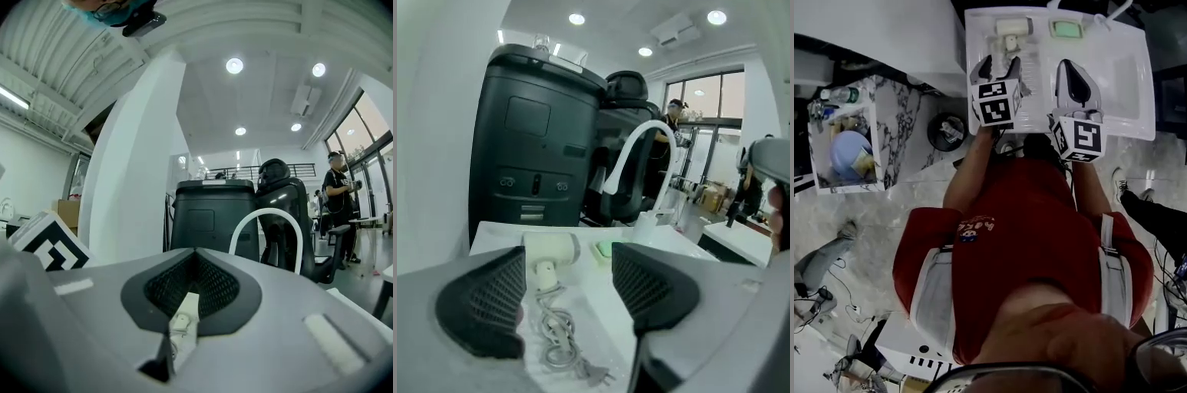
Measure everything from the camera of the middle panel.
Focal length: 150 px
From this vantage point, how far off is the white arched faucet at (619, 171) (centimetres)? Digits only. 31.5
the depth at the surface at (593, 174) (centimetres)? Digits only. 94.1
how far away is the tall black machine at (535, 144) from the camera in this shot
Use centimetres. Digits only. 52.1
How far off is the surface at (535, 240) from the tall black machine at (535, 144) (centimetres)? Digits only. 38.2
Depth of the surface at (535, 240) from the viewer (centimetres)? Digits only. 29.0
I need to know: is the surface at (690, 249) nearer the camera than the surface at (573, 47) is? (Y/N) Y.
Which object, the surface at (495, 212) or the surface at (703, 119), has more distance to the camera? surface at (703, 119)
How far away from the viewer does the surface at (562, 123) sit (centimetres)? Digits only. 55.4
